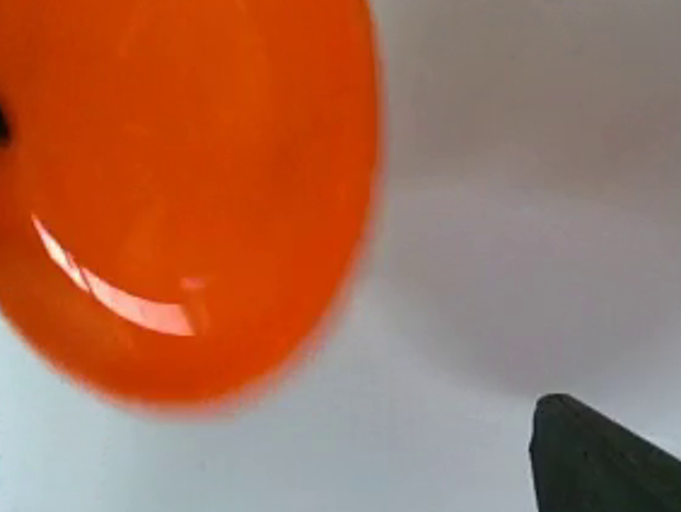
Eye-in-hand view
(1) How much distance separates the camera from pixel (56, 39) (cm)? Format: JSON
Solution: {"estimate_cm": 24.1}
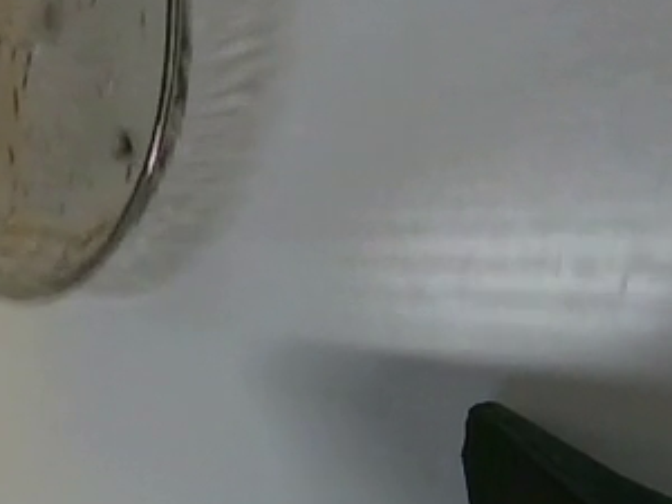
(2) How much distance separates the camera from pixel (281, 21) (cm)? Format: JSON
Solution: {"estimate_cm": 17.6}
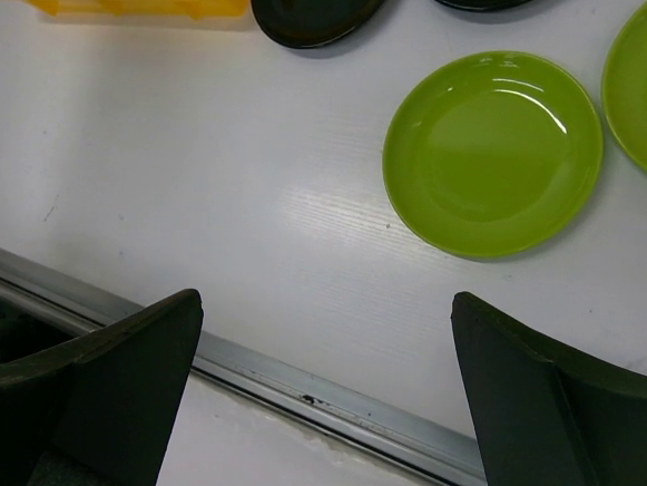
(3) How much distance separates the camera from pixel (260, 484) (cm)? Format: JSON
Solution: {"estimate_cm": 37.1}
